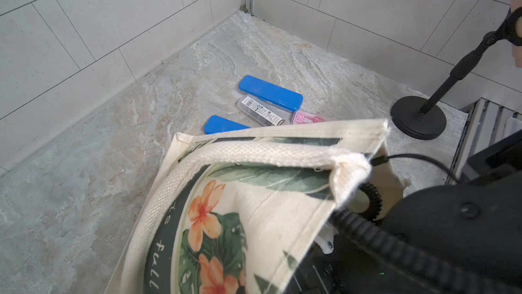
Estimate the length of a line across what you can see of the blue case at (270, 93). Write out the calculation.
True size ≈ 16.1 cm
Edge pixels: (240, 82), (301, 104)
Size in pixels = √((301 - 240)² + (104 - 82)²) = 65 px
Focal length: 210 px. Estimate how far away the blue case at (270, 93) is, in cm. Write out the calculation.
Depth = focal length × true size / size in pixels = 210 × 16.1 / 65 = 52.0 cm
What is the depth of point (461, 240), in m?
0.088
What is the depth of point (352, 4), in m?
0.577
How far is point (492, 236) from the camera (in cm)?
8.3
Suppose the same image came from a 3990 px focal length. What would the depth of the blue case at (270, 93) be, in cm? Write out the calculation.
Depth = focal length × true size / size in pixels = 3990 × 16.1 / 65 = 988.3 cm
